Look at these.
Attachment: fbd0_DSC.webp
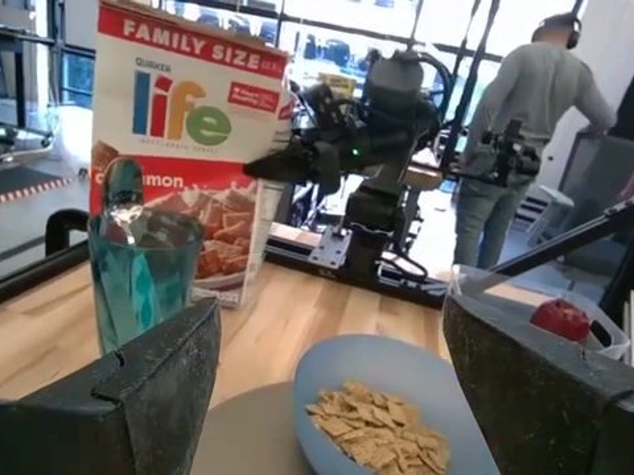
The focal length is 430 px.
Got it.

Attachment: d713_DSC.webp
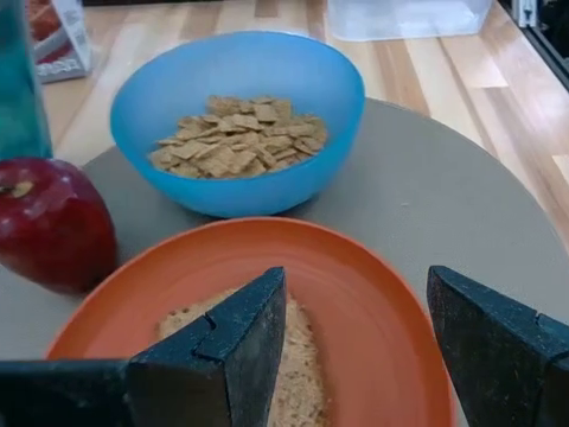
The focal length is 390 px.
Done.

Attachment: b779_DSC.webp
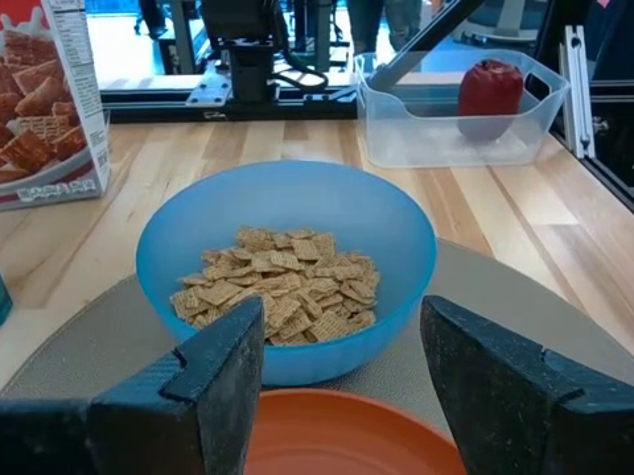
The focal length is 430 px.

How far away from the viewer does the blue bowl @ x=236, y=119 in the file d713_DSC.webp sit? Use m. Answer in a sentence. I'd estimate 0.304 meters.
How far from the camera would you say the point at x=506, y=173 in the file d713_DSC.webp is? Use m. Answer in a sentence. It's 0.286 meters away.
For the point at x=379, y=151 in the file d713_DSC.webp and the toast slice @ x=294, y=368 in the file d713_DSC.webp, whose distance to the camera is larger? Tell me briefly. The point at x=379, y=151 in the file d713_DSC.webp.
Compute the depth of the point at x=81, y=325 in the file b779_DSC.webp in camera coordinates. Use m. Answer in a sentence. It's about 0.281 meters away.
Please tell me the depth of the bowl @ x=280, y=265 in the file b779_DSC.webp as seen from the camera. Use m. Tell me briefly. About 0.278 meters from the camera.
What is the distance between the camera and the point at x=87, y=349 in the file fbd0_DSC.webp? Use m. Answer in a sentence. I'd say 0.414 meters.
